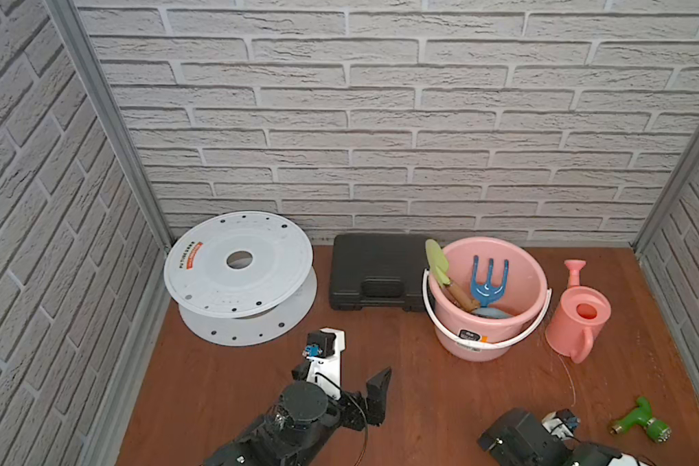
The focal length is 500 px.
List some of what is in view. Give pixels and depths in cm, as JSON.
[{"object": "green trowel wooden handle", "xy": [438, 259], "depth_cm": 94.7}, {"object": "blue rake yellow handle", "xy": [488, 292], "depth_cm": 100.6}, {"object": "pink watering can", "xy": [579, 313], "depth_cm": 95.2}, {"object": "pink plastic bucket", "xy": [496, 290], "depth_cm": 101.1}, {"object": "black plastic tool case", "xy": [362, 274], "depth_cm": 107.6}, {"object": "white cable spool", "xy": [249, 277], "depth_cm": 103.1}]
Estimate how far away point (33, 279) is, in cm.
78.8
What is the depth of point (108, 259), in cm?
100.9
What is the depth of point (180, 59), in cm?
91.6
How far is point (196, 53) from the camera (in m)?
0.904
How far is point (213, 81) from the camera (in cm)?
94.9
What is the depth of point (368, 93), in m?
0.966
